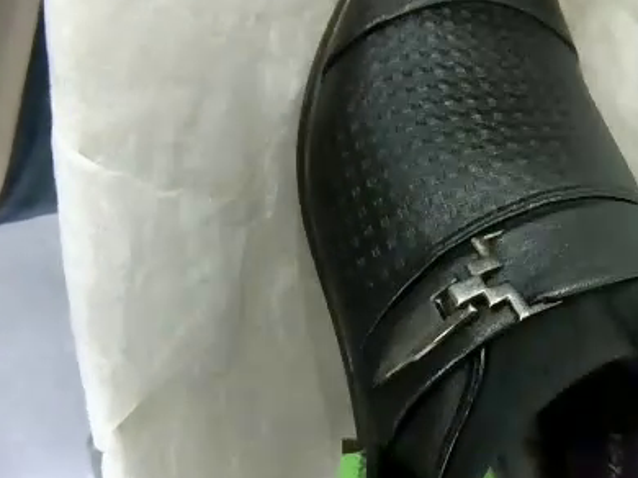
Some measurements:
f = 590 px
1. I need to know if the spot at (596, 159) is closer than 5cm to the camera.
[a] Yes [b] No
b
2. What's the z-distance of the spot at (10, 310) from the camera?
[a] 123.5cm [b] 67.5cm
a
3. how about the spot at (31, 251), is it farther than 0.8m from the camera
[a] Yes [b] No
a
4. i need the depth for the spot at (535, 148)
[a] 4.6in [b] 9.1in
a
